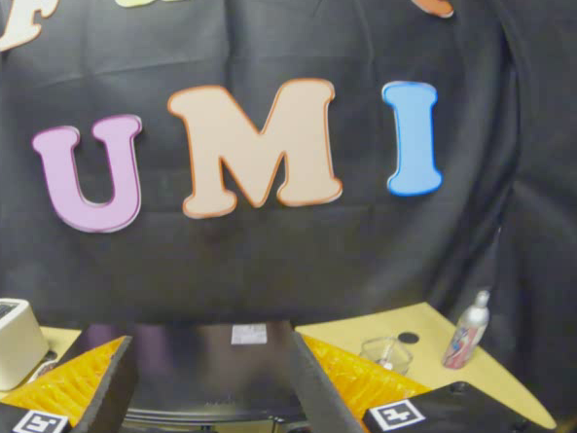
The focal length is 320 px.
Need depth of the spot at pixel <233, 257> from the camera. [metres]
0.730 m
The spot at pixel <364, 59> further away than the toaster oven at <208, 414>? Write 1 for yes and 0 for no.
1
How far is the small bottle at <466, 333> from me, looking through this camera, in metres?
0.519 m
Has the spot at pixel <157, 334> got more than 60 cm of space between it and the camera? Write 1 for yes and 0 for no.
0
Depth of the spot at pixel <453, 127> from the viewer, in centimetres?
75.8 cm
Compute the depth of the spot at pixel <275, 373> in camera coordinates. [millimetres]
341 mm
